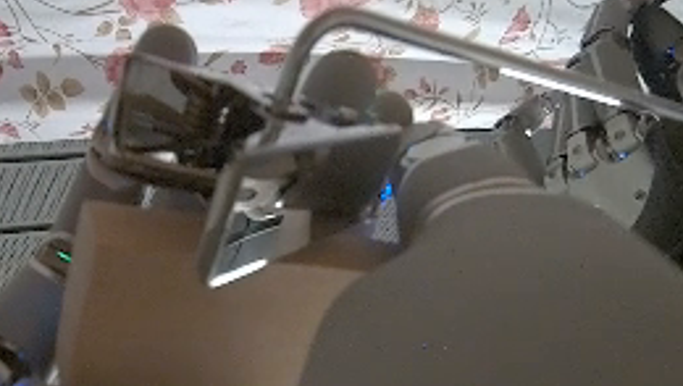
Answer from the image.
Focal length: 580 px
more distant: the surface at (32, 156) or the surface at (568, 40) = the surface at (32, 156)
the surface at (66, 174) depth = 58 inches
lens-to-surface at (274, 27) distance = 27 inches
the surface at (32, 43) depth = 23 inches
